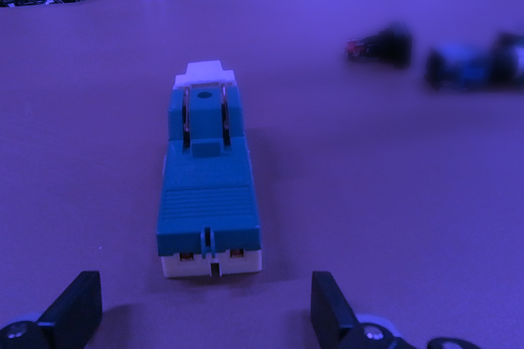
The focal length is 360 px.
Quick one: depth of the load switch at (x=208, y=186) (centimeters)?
It's 16.7 cm away.
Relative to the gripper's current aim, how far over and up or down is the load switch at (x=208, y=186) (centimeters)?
Go 0.1 cm to the right and 4.8 cm up.
